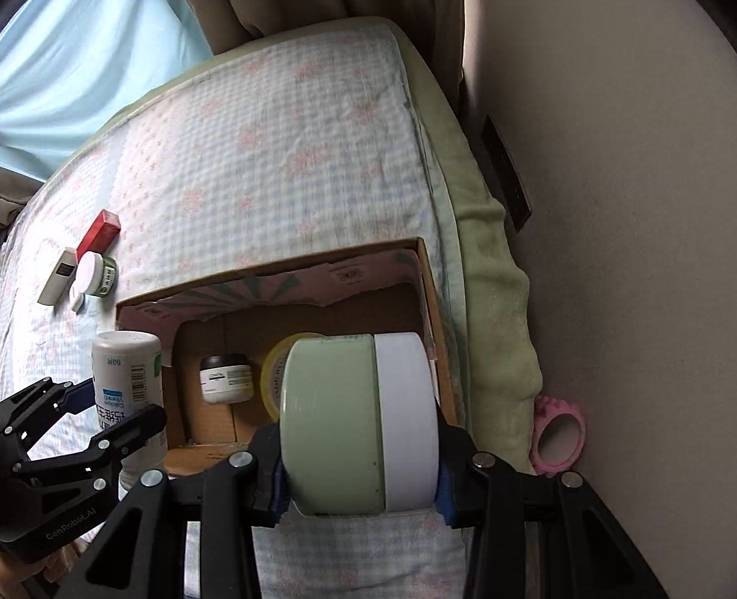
Please tell me the depth of the pink roller at column 559, row 432 as seen from the camera. Measure in cm. Just the number. 34.2
Please report the distance between the lens and the spot at pixel column 550, row 341. Measure in cm. Just the number. 44.4
Give me the depth of the spot at pixel column 601, row 303. Measure in cm. Just the number. 30.2
How far is the round green-and-white tin at column 355, row 422 from where the picture was taken, in cm? Just the number. 6.7
